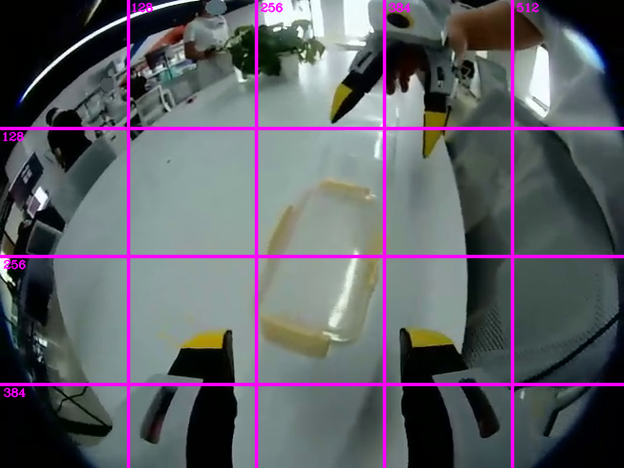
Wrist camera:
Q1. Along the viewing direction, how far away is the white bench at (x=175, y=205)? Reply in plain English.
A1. Its depth is about 0.287m.

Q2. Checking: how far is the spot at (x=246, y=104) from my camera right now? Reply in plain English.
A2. Somewhere near 0.513m.

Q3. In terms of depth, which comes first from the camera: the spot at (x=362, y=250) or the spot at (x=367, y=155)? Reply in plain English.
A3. The spot at (x=362, y=250) is in front.

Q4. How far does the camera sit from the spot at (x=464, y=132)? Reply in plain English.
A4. It's 0.298m away.

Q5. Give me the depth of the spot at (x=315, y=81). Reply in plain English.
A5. Estimated at 0.597m.

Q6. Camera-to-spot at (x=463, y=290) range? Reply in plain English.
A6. 0.179m, roughly.

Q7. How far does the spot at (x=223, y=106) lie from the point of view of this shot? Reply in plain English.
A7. Looks like 0.543m.

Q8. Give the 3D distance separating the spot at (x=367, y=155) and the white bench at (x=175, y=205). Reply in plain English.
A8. About 0.327m.

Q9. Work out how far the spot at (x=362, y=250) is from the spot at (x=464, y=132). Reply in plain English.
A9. roughly 0.341m

